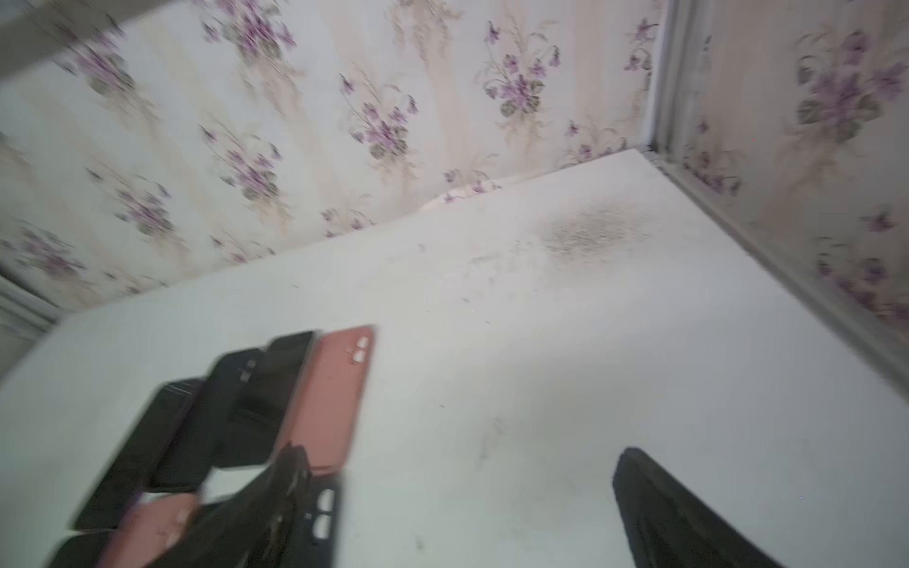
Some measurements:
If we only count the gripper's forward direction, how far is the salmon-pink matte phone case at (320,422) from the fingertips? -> Looks like 0.171 meters.
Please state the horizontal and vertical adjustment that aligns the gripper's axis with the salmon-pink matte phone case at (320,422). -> Move the gripper 0.141 meters left and 0.181 meters down.
